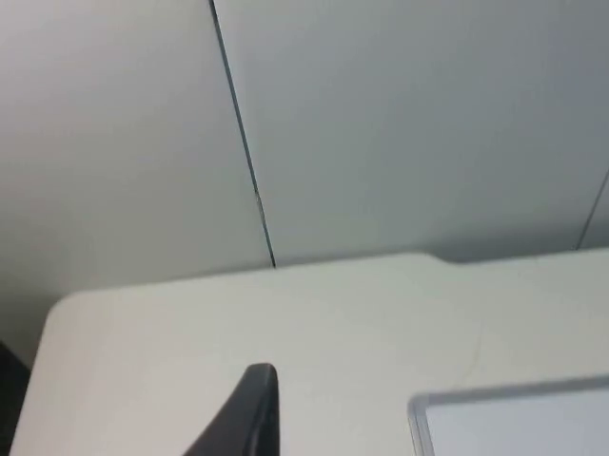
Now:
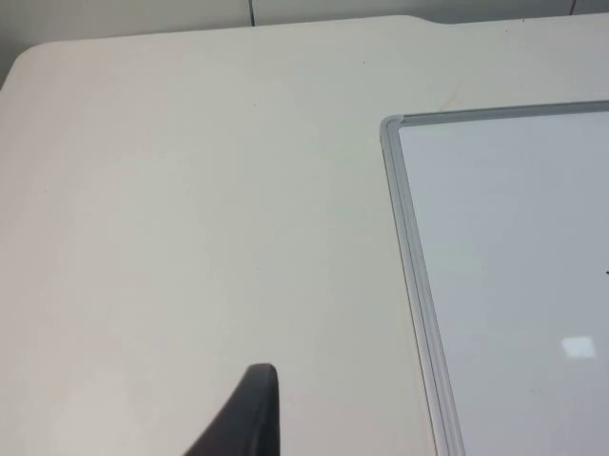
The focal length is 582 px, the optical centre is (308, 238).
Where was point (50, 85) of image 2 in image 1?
[87, 357]
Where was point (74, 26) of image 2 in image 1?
[105, 282]
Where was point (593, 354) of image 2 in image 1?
out of view
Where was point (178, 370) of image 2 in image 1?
out of view
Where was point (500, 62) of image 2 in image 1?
[515, 316]
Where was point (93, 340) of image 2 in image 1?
out of view
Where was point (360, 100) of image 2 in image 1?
[384, 369]
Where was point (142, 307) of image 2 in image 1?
out of view
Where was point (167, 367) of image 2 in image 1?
out of view
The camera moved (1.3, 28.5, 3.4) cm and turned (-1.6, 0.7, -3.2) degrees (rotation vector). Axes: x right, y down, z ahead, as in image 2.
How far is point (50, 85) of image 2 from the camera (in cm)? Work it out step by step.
In image 1: (87, 357)
Lens distortion: small
Without the rotation = (87, 357) rotated by (1.6, -0.7, 3.2) degrees = (74, 328)
Shift in y = 328 - 85 = 243 px
Pixels from centre = 328 - 238 = 90 px
Depth = (focal length × move down - pixels from centre × move ahead) / shift = (582 × 28.5 - 90 × 3.4) / 243 = (16587 - 306) / 243 = 16281 / 243 = 67.0 cm
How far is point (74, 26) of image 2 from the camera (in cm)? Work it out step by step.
In image 1: (105, 282)
Lens distortion: small
Without the rotation = (105, 282) rotated by (1.6, -0.7, 3.2) degrees = (96, 254)
Shift in y = 254 - 26 = 228 px
Pixels from centre = 254 - 238 = 16 px
Depth = (focal length × move down - pixels from centre × move ahead) / shift = (582 × 28.5 - 16 × 3.4) / 228 = (16587 - 54.4) / 228 = 16532.6 / 228 = 72.5 cm
